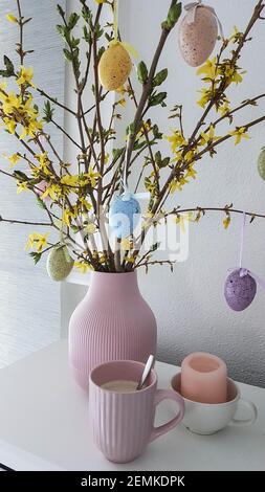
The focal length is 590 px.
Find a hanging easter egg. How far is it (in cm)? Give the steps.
Location: (197, 35)
Endpoints: (193, 66), (201, 4)
Size in the image = sqrt((201 - 193)^2 + (66 - 4)^2) = 63 px
Real size: about 7.0 cm
Distance = focal length * real size / size in the image = 590 * 7.0 / 63 = 65.6 cm
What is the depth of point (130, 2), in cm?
105.2
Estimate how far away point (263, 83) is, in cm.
92.6
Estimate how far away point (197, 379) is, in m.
0.77
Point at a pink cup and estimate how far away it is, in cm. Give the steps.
Location: (127, 410)
Endpoints: (122, 360), (131, 460)
Size in the image = sqrt((131 - 122)^2 + (460 - 360)^2) = 100 px
Real size: about 11.8 cm
Distance = focal length * real size / size in the image = 590 * 11.8 / 100 = 69.6 cm
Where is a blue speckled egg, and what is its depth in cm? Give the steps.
Location: (124, 215)
Endpoints: (119, 238), (128, 193)
Size in the image = sqrt((128 - 119)^2 + (238 - 193)^2) = 46 px
Real size: about 5.6 cm
Distance = focal length * real size / size in the image = 590 * 5.6 / 46 = 71.8 cm
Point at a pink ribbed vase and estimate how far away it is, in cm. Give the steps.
Location: (110, 325)
Endpoints: (79, 384), (136, 274)
Size in the image = sqrt((136 - 79)^2 + (384 - 274)^2) = 124 px
Real size: about 17.4 cm
Distance = focal length * real size / size in the image = 590 * 17.4 / 124 = 82.8 cm
